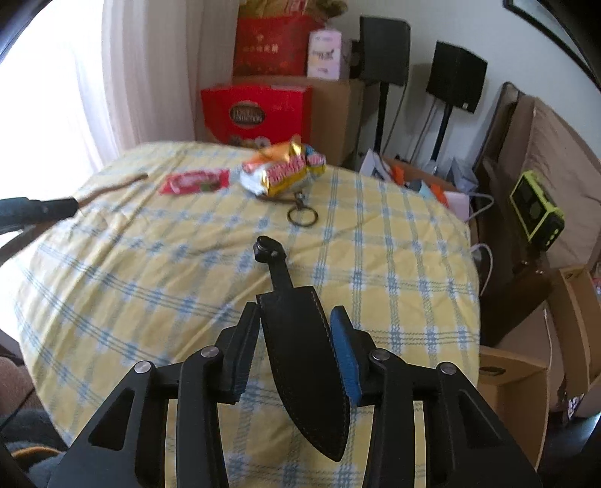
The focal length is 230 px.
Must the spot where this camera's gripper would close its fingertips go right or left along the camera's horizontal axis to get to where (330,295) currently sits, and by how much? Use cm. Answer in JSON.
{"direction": "right", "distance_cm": 2.4}

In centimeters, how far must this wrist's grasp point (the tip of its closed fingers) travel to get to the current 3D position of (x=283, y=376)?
4.0

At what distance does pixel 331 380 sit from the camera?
9.7cm

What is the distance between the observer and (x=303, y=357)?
0.107 m

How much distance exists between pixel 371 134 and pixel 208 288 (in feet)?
2.925

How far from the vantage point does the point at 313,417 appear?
0.273 feet

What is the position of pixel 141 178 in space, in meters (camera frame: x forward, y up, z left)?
(0.267, 0.102, 0.219)

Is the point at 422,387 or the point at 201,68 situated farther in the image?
the point at 201,68

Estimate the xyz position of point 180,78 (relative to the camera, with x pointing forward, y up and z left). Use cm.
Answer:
(40.0, 41.8, 28.0)

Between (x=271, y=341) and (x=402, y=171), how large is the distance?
1.984ft

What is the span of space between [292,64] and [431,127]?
59.2 centimetres

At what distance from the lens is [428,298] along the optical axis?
15.7 cm

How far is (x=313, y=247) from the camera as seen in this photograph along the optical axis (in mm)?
189

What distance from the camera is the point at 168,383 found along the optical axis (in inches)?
2.52

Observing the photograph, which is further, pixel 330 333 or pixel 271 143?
pixel 271 143

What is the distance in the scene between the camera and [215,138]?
630 millimetres

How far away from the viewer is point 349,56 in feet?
1.676

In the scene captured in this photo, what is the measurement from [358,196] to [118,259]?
0.253m

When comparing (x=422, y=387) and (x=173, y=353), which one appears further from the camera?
(x=173, y=353)

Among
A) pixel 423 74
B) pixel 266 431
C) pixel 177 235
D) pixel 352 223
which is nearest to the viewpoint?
pixel 266 431

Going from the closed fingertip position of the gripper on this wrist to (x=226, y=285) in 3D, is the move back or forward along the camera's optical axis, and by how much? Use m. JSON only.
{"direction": "forward", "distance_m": 0.030}

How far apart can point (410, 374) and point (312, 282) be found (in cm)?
10.7

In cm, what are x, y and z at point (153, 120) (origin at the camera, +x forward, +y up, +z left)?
(42.6, 31.7, 34.9)

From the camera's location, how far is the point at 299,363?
4.10 inches

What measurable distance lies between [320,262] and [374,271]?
0.044 m

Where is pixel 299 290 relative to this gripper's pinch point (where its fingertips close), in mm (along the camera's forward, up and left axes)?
(11, 11, -2)

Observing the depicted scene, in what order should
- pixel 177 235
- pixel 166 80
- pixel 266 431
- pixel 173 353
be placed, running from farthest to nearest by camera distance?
1. pixel 166 80
2. pixel 177 235
3. pixel 173 353
4. pixel 266 431
